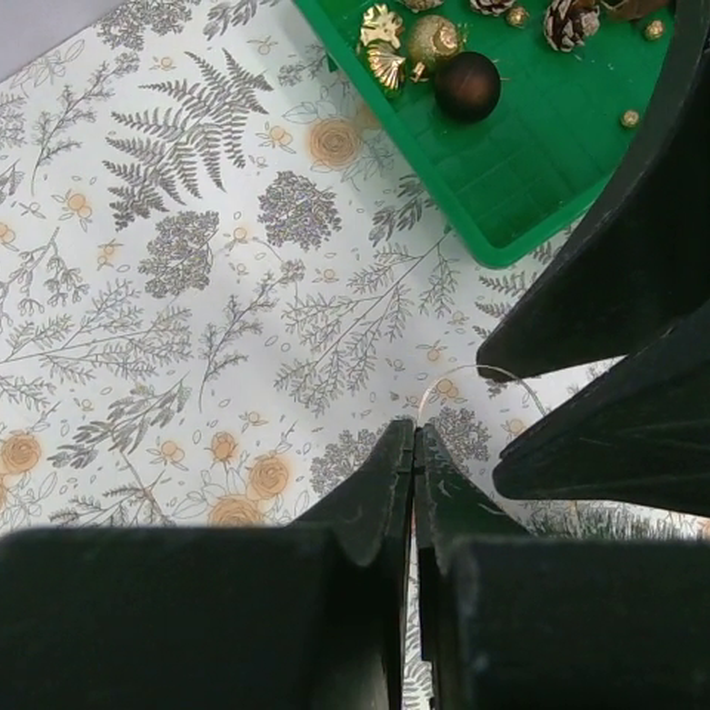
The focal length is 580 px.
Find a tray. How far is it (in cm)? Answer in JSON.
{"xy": [536, 164], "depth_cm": 43.6}
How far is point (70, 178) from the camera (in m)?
0.42
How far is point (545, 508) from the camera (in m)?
0.42
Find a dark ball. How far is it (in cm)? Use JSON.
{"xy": [469, 88], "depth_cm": 39.7}
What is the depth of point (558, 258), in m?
0.17
